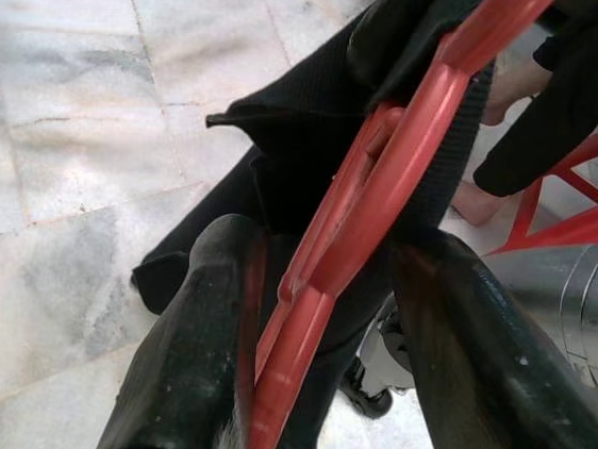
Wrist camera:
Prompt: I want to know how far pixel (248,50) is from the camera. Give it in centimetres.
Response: 101.6 centimetres.

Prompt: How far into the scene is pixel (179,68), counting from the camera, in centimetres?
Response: 94.0 centimetres.

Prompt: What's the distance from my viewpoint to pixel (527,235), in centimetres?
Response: 88.2 centimetres.

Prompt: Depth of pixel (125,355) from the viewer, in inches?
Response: 27.2 inches.

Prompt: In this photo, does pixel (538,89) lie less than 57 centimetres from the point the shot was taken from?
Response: No.

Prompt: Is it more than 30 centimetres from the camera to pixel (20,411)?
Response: Yes.

